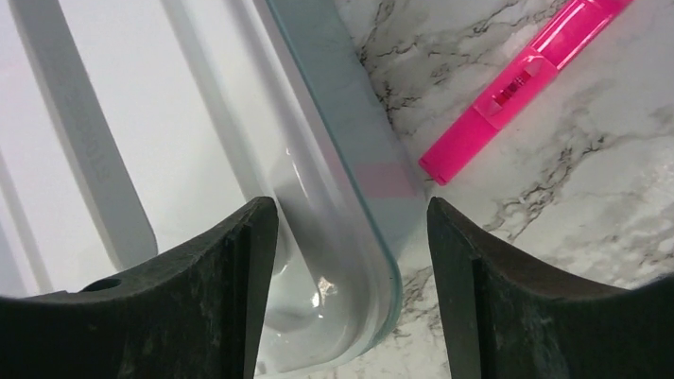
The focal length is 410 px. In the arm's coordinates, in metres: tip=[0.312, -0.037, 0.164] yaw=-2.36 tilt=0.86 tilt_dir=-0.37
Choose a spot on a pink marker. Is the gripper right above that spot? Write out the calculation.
Pink marker: at (600, 0)
Where the gripper would land: (350, 206)
Gap right in the image ≈ 0.086 m
Gap up in the image ≈ 0.094 m
Image right, in the arm's axes = (cos(yaw), sin(yaw)) = (cos(-2.36), sin(-2.36)) = (-0.710, -0.704)
Image up, in the arm's axes = (-sin(yaw), cos(yaw)) = (0.704, -0.710)
Move = gap right × image right + gap up × image up = 0.086 × (-0.710, -0.704) + 0.094 × (0.704, -0.710) = (0.005, -0.127) m
Target = tip + move = (0.312, -0.037) + (0.005, -0.127) = (0.317, -0.164) m
Distance to move = √(0.005² + (-0.127)²) = 0.127 m
Lined up (within 0.02 m)? 0.127 ≥ 0.02, so no
